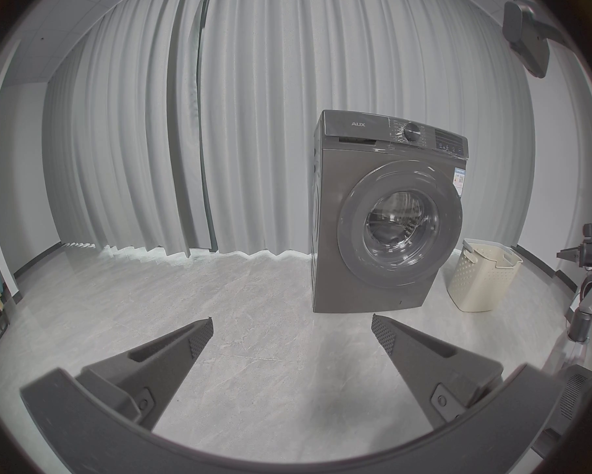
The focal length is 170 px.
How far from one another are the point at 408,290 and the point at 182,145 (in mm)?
1569

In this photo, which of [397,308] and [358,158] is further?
[397,308]

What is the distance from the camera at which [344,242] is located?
22.73 inches

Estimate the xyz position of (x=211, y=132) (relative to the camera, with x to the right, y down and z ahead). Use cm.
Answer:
(-53.7, -67.6, 91.1)

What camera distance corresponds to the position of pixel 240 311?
800 mm

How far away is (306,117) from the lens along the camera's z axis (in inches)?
34.98

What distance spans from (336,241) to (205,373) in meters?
0.711

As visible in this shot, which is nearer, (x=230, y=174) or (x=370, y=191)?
(x=370, y=191)

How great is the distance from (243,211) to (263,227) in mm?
193

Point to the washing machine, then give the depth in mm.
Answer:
(384, 214), 689 mm

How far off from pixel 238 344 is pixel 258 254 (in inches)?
30.19

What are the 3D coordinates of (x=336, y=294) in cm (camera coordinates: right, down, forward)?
(17.8, 25.6, 72.4)

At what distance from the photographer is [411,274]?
59.9cm

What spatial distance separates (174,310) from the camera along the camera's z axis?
74.9 cm

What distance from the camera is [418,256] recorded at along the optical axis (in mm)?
588

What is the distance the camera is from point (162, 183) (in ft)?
2.999

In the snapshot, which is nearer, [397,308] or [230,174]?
[397,308]

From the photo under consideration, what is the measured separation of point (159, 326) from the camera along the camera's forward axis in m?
0.639
